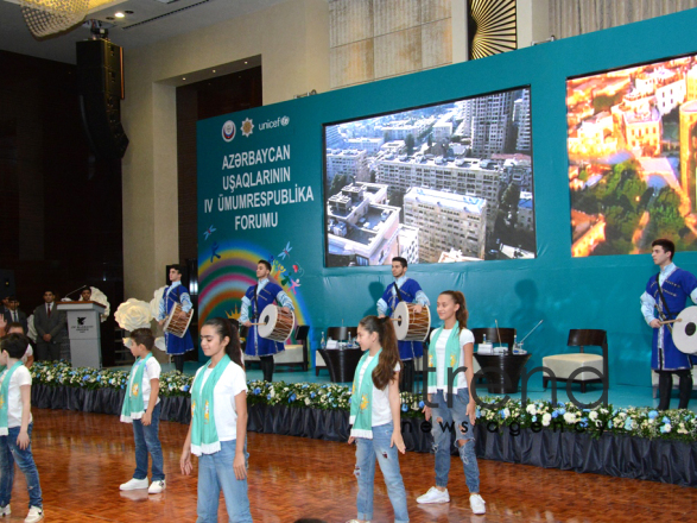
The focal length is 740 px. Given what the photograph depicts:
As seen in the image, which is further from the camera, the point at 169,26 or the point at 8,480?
the point at 169,26

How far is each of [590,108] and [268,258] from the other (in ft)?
19.0

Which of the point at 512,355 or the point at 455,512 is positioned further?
the point at 512,355

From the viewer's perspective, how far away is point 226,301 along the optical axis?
1311 cm

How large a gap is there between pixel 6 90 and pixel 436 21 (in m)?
9.26

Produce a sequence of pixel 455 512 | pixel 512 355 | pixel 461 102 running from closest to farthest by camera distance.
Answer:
pixel 455 512, pixel 512 355, pixel 461 102

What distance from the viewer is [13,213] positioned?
15221 millimetres

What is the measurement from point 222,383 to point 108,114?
32.3 feet

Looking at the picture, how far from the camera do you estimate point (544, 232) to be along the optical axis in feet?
29.8

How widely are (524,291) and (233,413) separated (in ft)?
20.7

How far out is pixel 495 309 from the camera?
9619mm

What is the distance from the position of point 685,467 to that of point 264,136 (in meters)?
8.87

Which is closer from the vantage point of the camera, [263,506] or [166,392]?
[263,506]

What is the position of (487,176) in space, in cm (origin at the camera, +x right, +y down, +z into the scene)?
(178, -109, 953)

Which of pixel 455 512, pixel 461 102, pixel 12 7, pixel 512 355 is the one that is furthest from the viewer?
pixel 12 7

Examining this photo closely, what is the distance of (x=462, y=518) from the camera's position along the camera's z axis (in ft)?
15.6

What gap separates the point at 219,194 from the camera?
43.5 feet

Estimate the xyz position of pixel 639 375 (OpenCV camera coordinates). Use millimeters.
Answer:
(3272, 1275, 8373)

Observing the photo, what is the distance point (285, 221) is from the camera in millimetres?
12132

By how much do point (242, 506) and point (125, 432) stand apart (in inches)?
213

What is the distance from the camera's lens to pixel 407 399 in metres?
6.85

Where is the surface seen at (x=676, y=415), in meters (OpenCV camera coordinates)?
(2.42, 1.14, 5.50)

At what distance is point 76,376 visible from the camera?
34.2 feet
